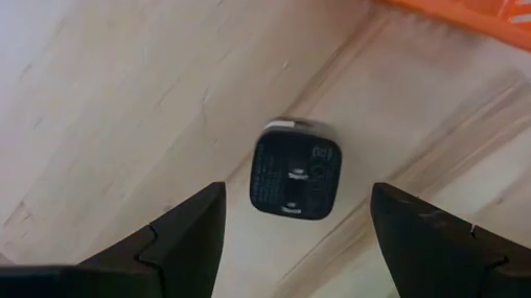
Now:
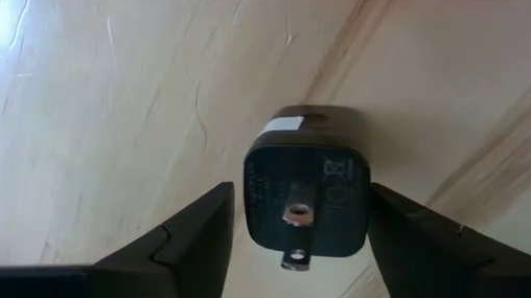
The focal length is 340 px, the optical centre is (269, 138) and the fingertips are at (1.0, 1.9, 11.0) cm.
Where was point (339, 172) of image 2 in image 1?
[322, 155]
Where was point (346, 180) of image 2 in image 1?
[325, 161]
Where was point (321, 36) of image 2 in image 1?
[307, 66]
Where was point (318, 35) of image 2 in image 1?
[306, 66]
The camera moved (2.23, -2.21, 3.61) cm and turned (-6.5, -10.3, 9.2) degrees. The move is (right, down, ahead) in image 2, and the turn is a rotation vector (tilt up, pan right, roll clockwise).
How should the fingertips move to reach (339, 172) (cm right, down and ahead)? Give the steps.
Match in image 1: (322, 155)
Lens distortion: small
Without the rotation = (322, 155) rotated by (6.5, 10.3, -9.2) degrees = (386, 102)
Shift in y = 102 - 172 = -70 px
Pixels from centre = 102 - 138 = -36 px
Depth = (focal length · move down - pixels from centre · move ahead) / shift = (340 · (-2.21) - (-36) · 3.61) / (-70) = (-751.4 - (-129.96)) / (-70) = -621.44 / (-70) = 8.9 cm
Right of the camera = (x - centre x) · depth / focal length = (339 - 269) · 8.9 / 340 = 1.8 cm
Down from the camera = (y - centre y) · depth / focal length = (172 - 138) · 8.9 / 340 = 0.9 cm
From the fingertips = (right, down, depth) - fingertips = (1.8, 0.9, 8.9) - (1.0, 1.9, 11.0) = (0.8, -1.0, -2.1) cm
Between the fingers? maybe
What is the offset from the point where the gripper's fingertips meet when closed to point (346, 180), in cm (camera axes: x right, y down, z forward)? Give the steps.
Match in image 1: (325, 161)
Lens distortion: small
Without the rotation = (325, 161) rotated by (6.5, 10.3, -9.2) degrees = (390, 108)
Shift in y = 108 - 180 = -72 px
Pixels from centre = 108 - 138 = -30 px
Depth = (focal length · move down - pixels from centre · move ahead) / shift = (340 · (-2.21) - (-30) · 3.61) / (-72) = (-751.4 - (-108.3)) / (-72) = -643.1 / (-72) = 8.9 cm
Right of the camera = (x - centre x) · depth / focal length = (346 - 269) · 8.9 / 340 = 2.0 cm
Down from the camera = (y - centre y) · depth / focal length = (180 - 138) · 8.9 / 340 = 1.1 cm
From the fingertips = (right, down, depth) - fingertips = (2.0, 1.1, 8.9) - (1.0, 1.9, 11.0) = (1.0, -0.8, -2.1) cm
Between the fingers? maybe
